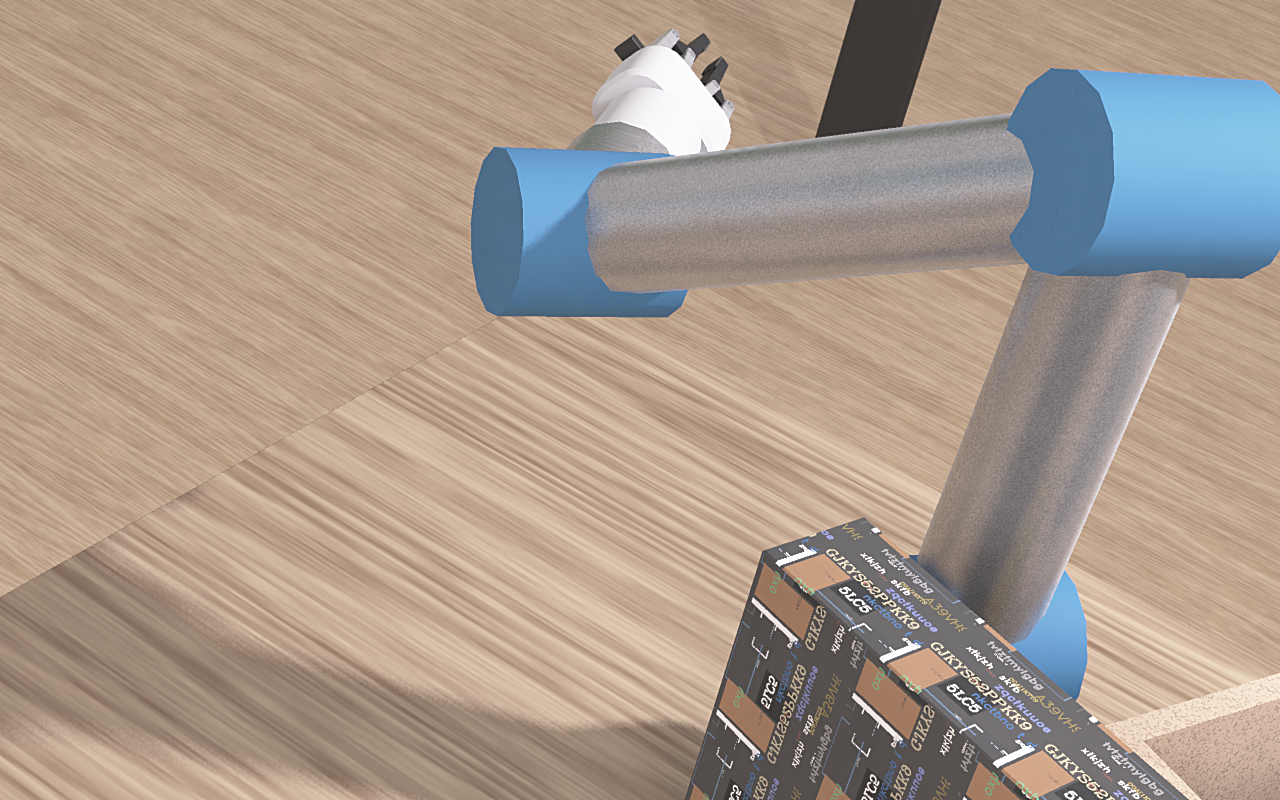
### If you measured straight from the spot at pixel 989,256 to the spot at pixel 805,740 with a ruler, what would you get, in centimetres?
23.1 cm

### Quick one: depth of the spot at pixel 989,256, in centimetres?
90.3 cm

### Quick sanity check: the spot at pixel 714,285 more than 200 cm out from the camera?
No

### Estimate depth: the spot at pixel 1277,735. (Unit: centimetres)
102.0 cm

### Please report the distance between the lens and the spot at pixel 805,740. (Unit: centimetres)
80.7 cm

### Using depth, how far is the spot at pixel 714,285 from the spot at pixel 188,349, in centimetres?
202.5 cm

